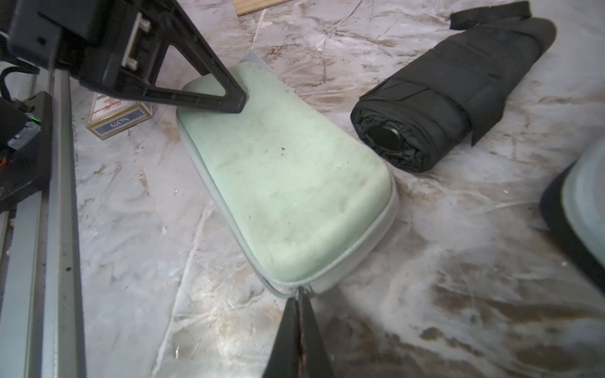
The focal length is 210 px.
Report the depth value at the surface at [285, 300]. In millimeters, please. roughly 118 mm
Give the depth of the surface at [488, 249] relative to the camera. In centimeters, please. roughly 11.3 cm
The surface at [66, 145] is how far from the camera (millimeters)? roughly 243 mm
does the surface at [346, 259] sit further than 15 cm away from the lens nope
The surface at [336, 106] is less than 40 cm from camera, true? yep
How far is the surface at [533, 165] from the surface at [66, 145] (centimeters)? roughly 42.9 cm
